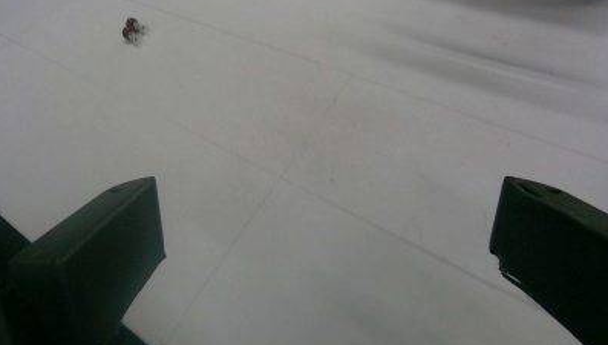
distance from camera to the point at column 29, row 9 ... 316 mm
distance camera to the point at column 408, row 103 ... 216 mm
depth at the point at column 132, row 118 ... 233 mm
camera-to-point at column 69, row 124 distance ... 237 mm
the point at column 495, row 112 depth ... 207 mm
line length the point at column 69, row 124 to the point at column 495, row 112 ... 291 mm
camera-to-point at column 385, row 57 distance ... 238 mm
